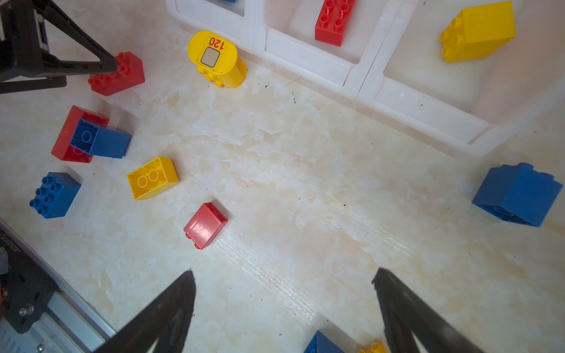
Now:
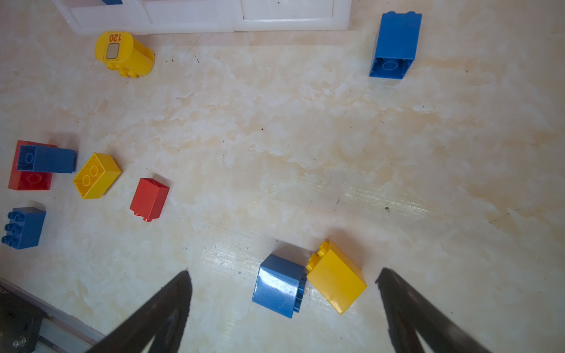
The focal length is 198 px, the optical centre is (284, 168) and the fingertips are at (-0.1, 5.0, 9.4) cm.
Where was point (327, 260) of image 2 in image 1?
out of view
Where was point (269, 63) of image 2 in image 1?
[373, 140]
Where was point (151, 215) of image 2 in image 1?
[205, 245]
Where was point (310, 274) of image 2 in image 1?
out of view
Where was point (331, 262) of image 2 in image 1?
out of view
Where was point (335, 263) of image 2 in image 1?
out of view
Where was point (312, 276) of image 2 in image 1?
out of view
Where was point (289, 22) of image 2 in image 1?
[421, 125]
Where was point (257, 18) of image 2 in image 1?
[389, 105]
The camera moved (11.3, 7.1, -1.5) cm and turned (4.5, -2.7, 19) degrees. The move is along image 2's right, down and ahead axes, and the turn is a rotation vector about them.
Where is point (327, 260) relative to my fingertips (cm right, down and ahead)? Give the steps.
Match in image 1: out of view, so can't triangulate
Depth by eye ≈ 16.7 cm
Right of the camera ≈ 3.6 cm
Down from the camera ≈ 7.3 cm
From the fingertips = (right, down, depth) − fingertips = (3.6, 7.3, 16.7) − (-0.1, 5.0, 9.4) = (3.7, 2.3, 7.3) cm
If I closed now, would that point be between the fingertips? no
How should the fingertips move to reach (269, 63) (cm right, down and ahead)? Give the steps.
Match in image 1: (373, 140)
Lens distortion: small
With the camera's turn undone = (373, 140) rotated by (-4.5, 2.7, -19) degrees = (371, 126)
Parallax in x = 371 − 269 = 102 px
Pixels from centre = 371 − 284 = 87 px
Depth = (focal length × move right − pixels from centre × move ahead) ÷ parallax = (198 × 11.3 − 87 × (-1.5)) ÷ 102 = (2237.4 − (-130.5)) ÷ 102 = 2367.9 ÷ 102 = 23.2 cm
Right of the camera ≈ -1.7 cm
Down from the camera ≈ -11.6 cm
From the fingertips = (right, down, depth) − fingertips = (-1.7, -11.6, 23.2) − (-0.1, 5.0, 9.4) = (-1.6, -16.6, 13.8) cm
If I closed now, would that point be between the fingertips? no
